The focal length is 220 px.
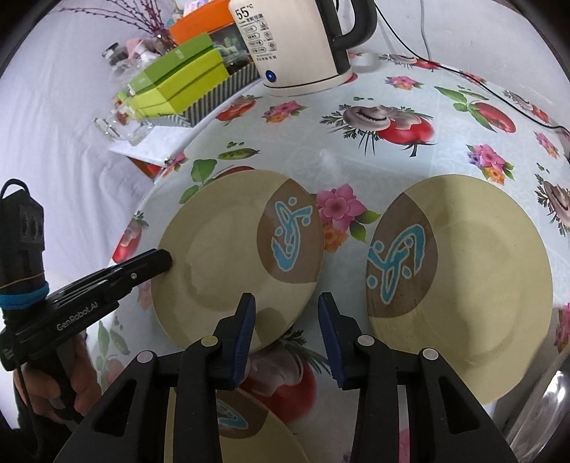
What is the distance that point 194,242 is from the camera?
0.177m

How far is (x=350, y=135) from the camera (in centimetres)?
18.7

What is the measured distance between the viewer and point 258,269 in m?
0.144

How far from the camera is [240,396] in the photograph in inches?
4.18

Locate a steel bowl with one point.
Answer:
(542,420)

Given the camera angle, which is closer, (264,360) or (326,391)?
(326,391)

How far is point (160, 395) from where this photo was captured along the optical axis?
0.176 feet

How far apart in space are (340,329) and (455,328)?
7.7cm

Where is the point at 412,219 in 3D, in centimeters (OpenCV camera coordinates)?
(7.8, -1.4, 11.8)

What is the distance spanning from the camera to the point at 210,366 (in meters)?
0.065

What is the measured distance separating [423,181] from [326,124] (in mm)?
129

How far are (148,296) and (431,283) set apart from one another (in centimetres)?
23.7

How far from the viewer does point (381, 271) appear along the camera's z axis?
11.0 centimetres

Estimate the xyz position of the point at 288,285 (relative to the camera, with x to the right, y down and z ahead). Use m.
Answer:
(0.002, 0.025, 0.125)

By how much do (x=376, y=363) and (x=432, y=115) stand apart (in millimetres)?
249

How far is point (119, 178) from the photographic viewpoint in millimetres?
761

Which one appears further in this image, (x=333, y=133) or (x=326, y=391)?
(x=333, y=133)

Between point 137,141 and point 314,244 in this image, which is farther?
point 137,141

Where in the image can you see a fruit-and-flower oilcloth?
(410, 71)
